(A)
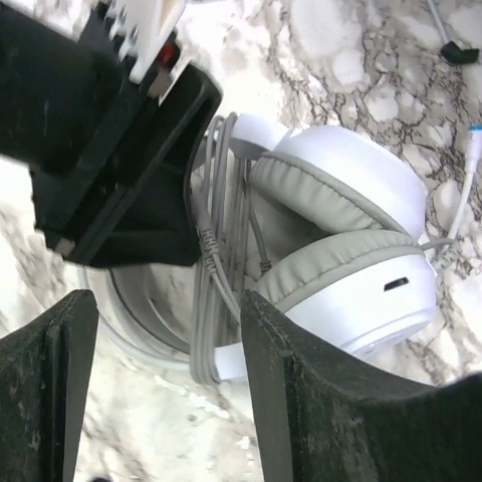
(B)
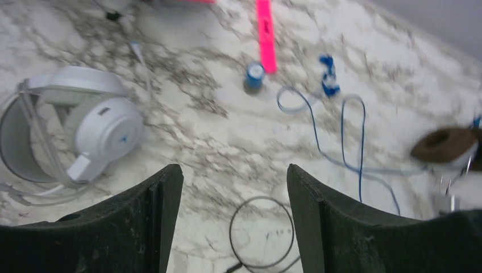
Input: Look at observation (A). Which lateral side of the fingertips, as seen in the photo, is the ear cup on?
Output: Right.
